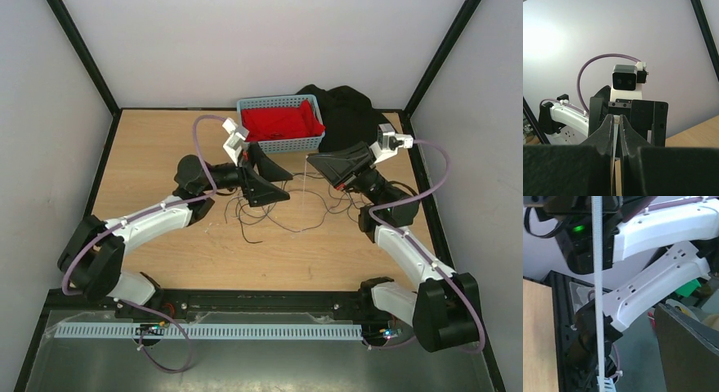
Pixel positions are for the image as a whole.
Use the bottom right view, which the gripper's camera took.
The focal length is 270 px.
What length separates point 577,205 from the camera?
191mm

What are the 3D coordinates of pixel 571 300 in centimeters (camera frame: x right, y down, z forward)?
(-13.7, 1.8, 72.7)

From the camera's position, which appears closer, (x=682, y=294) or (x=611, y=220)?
(x=611, y=220)

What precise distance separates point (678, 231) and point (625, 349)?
40.8 cm

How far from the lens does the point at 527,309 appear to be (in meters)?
0.61

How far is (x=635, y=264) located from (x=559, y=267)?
0.24m

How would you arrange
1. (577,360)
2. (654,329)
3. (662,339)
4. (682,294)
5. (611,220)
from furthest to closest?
(682,294) → (654,329) → (577,360) → (611,220) → (662,339)

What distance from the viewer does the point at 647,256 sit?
33.77 inches

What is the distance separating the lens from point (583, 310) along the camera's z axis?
19.85 inches

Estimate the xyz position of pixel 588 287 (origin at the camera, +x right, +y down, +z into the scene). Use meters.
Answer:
(-0.104, -0.020, 0.826)

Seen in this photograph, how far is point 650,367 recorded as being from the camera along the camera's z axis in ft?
2.33

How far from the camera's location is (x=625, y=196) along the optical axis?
0.970 ft

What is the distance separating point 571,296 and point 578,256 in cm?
43.8

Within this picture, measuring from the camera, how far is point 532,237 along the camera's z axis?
691 mm

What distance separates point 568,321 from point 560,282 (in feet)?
0.51

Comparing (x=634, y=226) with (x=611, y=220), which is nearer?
(x=611, y=220)

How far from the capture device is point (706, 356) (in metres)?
0.09

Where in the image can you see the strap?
[598,252]
